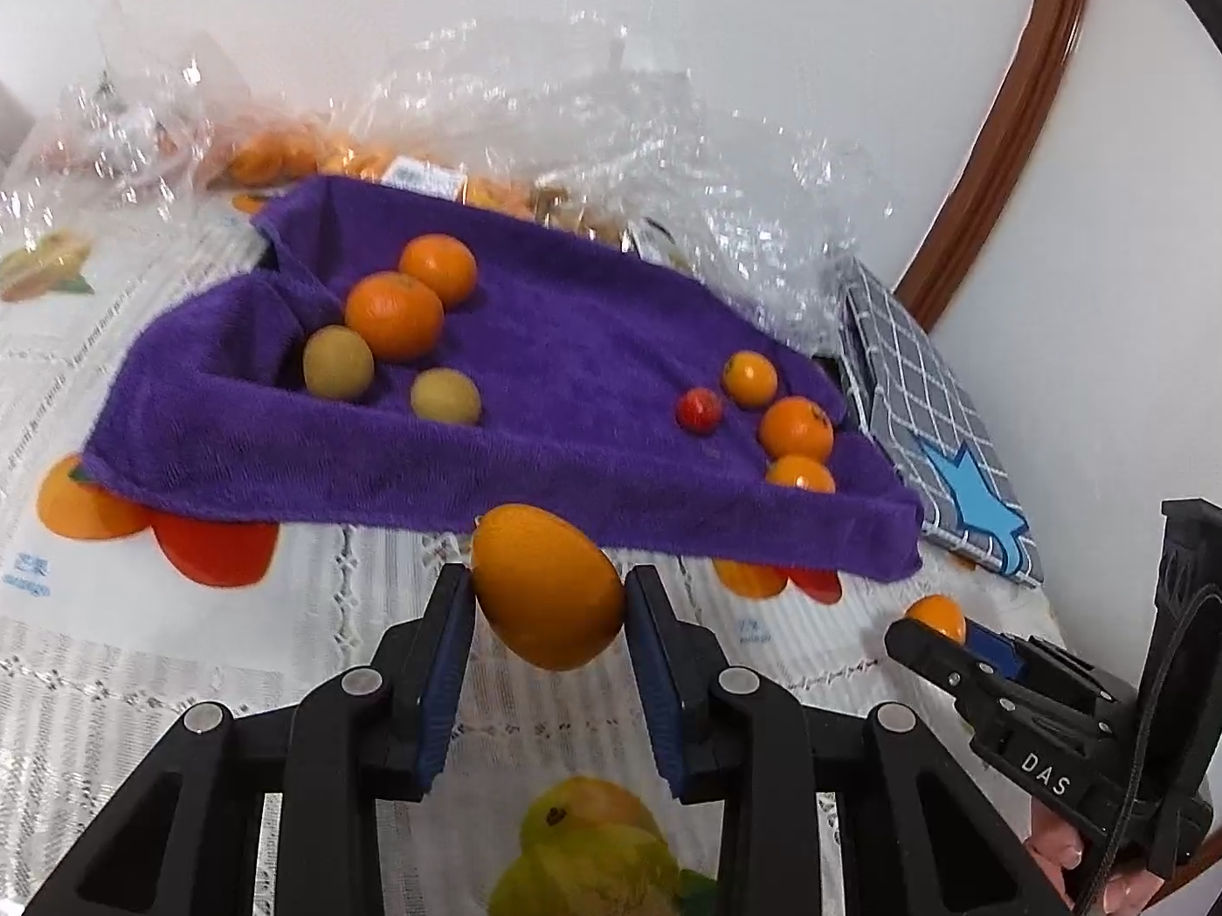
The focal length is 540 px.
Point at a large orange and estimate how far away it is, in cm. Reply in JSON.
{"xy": [548, 593], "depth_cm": 11.0}
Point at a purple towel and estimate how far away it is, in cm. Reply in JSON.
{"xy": [575, 396], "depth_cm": 25.0}
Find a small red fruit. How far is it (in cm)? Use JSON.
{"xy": [697, 409], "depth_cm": 25.8}
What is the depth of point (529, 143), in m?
0.38
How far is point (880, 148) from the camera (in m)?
0.48
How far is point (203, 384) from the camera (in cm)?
12.5
